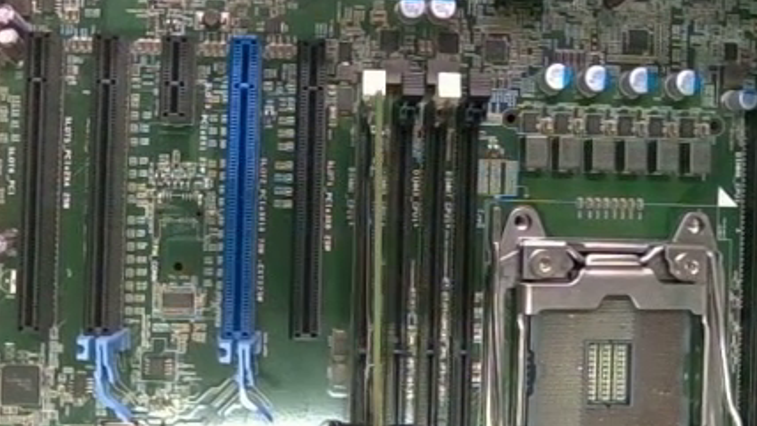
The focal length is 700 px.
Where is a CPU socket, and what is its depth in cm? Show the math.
Location: (609, 379)
Endpoints: (485, 365), (731, 375)
Span in pixels = sqrt((731 - 485)^2 + (375 - 365)^2) = 246 px
Actual span: about 7.8 cm
Depth = focal length * actual span / span in pixels = 700 * 7.8 / 246 = 22.2 cm
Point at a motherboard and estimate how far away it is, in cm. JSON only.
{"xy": [239, 198], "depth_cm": 21.6}
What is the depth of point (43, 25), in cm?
21.9
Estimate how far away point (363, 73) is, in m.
0.20
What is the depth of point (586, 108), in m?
0.23
